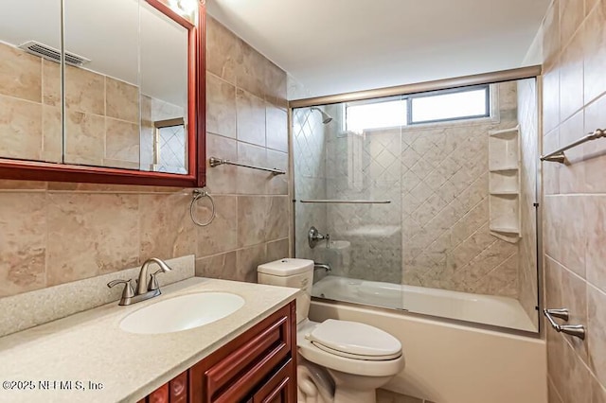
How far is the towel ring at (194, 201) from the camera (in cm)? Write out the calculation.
Endpoints: (202, 189), (202, 227)
Actual span ≈ 19.1 cm
Span in the image = 227 - 189 = 38 px
Focal length ≈ 310 px
Depth = focal length · actual span / span in the image = 310 · 19.1 / 38 = 155.8 cm
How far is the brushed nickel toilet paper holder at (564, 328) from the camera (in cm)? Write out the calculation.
Endpoints: (550, 309), (581, 340)
Actual span ≈ 17.2 cm
Span in the image = √((581 - 550)² + (340 - 309)²) = 44 px
Depth = focal length · actual span / span in the image = 310 · 17.2 / 44 = 121.2 cm
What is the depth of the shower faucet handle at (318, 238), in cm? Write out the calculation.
Endpoints: (307, 237), (330, 237)
Actual span ≈ 19.1 cm
Span in the image = 330 - 307 = 23 px
Depth = focal length · actual span / span in the image = 310 · 19.1 / 23 = 257.4 cm
